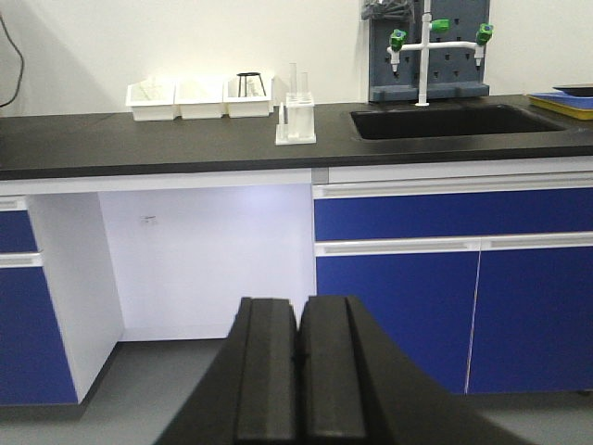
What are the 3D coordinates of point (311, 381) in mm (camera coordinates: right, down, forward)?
(3, 31, 84)

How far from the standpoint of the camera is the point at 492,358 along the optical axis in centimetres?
117.8

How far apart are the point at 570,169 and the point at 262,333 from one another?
110.6 cm

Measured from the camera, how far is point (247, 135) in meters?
1.237

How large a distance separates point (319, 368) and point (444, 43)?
1.555 m

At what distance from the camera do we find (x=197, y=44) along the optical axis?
164.4 cm

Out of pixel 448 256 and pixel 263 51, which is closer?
pixel 448 256

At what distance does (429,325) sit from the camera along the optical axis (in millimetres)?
1151

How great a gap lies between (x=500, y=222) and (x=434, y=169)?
211 mm

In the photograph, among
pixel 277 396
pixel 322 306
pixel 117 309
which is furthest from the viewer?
pixel 117 309

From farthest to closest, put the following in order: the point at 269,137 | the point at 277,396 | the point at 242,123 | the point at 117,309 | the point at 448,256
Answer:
the point at 117,309
the point at 242,123
the point at 269,137
the point at 448,256
the point at 277,396

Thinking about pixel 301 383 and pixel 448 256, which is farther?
pixel 448 256

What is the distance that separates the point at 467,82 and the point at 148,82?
1124mm

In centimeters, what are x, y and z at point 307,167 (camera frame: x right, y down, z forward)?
(2.6, -8.8, 100.7)

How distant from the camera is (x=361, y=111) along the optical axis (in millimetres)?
1500

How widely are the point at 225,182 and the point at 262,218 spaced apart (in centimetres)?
41.8

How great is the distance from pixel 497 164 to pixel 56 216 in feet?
3.519

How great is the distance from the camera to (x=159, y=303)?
5.094ft

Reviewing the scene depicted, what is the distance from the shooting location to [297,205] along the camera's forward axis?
1.410 metres

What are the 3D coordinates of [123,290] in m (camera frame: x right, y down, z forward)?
(-0.570, 0.276, 1.541)

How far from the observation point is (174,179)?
1.026 m

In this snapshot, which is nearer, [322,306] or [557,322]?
[322,306]

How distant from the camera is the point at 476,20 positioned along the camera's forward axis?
5.122ft
